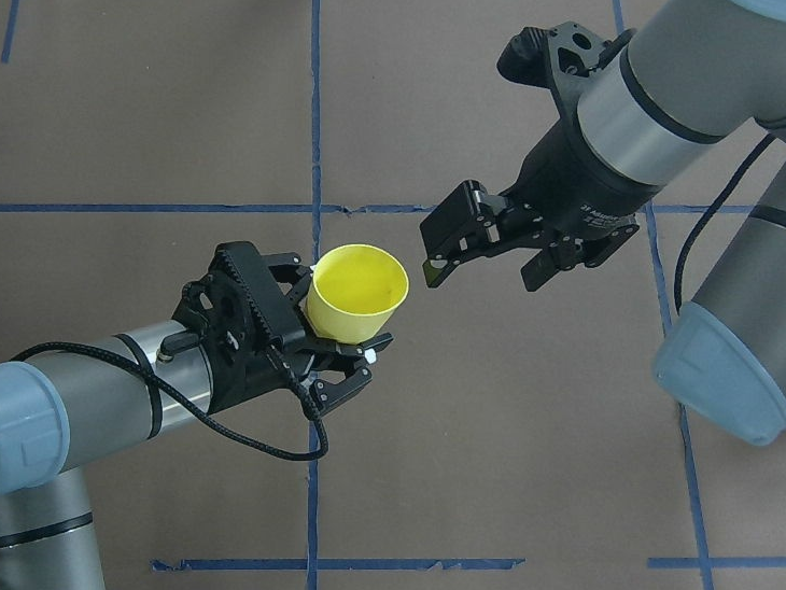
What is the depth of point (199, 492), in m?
0.782
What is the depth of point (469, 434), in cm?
80.1
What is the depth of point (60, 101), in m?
0.942
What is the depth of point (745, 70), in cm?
36.2
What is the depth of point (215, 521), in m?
0.769
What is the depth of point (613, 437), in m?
0.801
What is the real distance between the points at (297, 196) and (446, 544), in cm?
42.6
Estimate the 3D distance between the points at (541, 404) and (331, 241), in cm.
30.0
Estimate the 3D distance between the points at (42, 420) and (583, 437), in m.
0.569
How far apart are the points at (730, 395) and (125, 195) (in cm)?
70.5
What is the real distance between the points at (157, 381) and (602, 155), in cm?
30.8
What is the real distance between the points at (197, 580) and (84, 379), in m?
0.365
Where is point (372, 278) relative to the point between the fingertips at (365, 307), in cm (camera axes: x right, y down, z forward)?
0.5, -2.5, -0.8
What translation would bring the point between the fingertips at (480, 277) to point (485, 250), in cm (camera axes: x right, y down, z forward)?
-1.2, -1.6, -7.5
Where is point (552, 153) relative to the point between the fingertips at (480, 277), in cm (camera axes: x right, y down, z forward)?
1.8, -7.2, -13.3
